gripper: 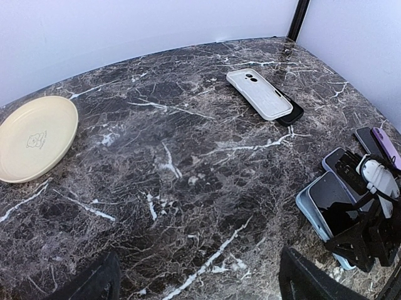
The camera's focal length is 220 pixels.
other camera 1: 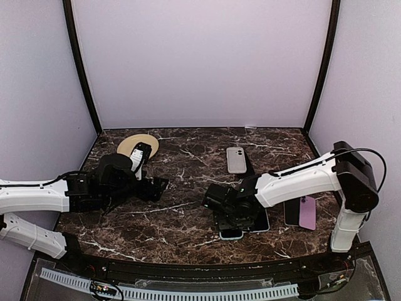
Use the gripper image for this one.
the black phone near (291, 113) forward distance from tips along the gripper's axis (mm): 336
